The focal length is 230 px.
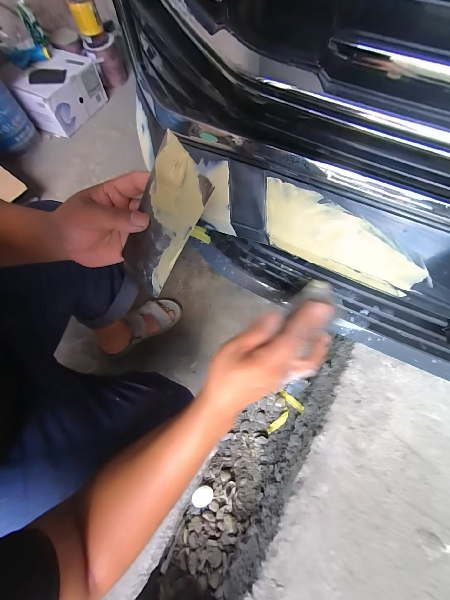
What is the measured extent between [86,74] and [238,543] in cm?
188.8

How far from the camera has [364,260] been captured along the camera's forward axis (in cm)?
23.2

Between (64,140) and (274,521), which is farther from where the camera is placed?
(64,140)

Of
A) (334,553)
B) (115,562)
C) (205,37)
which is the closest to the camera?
(205,37)

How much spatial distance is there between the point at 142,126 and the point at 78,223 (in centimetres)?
35.3

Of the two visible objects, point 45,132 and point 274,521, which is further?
point 45,132

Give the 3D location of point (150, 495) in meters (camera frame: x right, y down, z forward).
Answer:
(-0.075, 0.198, 0.231)

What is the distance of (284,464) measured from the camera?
707 millimetres

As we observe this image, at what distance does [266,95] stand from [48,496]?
505mm

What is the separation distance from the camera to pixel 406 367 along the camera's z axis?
682 mm

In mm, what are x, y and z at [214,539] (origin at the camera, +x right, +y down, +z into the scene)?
(-33, 715, 682)

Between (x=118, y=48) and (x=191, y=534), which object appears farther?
(x=118, y=48)

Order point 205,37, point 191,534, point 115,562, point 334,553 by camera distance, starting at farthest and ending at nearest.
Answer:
point 191,534, point 334,553, point 115,562, point 205,37

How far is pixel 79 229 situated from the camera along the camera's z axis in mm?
219

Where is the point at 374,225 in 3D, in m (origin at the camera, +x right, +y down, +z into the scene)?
(0.142, -0.070, 0.216)

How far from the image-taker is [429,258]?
0.21m

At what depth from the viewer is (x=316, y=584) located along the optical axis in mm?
495

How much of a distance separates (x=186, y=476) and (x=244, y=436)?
0.61 metres

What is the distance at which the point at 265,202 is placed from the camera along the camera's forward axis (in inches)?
9.87

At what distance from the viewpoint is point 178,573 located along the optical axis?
63.0cm

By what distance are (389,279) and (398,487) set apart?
0.64 m

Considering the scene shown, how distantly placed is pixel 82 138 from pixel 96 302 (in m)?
1.15

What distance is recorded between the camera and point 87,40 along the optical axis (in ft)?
3.45
